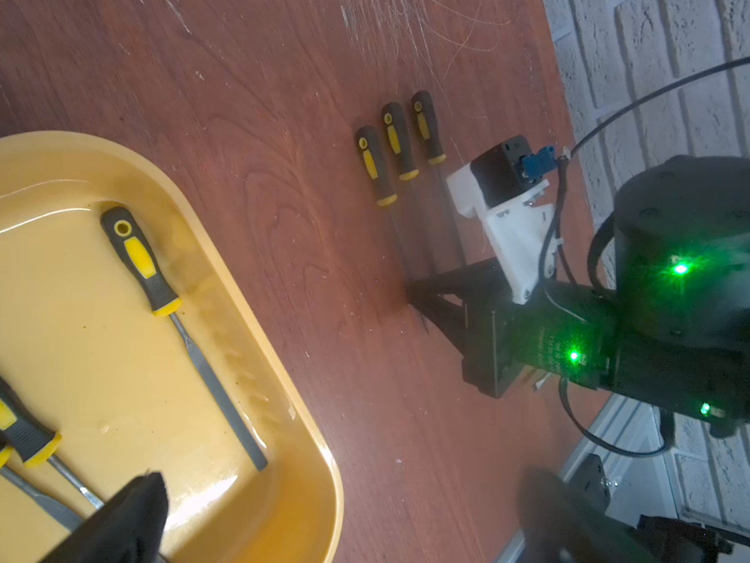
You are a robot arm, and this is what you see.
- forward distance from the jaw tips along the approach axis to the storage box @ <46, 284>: 112 mm
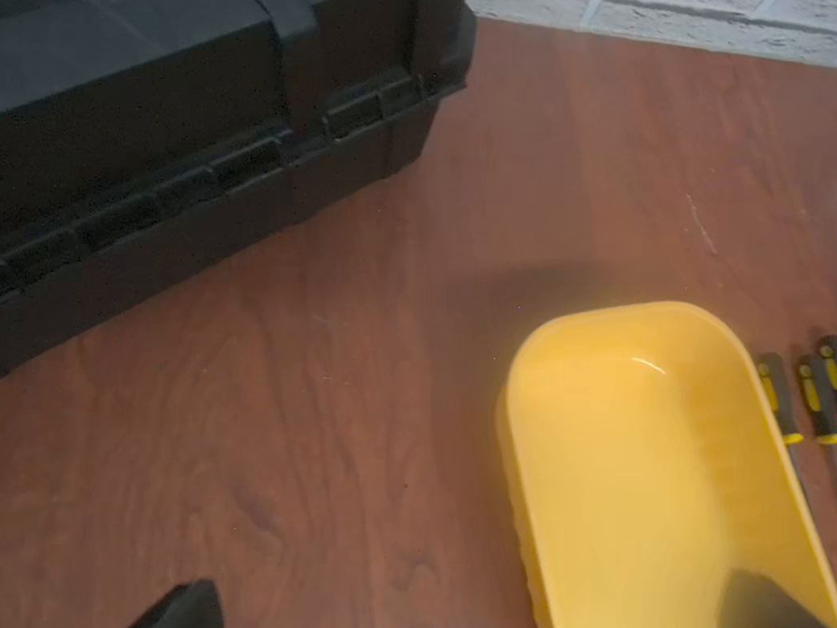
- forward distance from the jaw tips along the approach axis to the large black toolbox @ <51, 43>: 138 mm
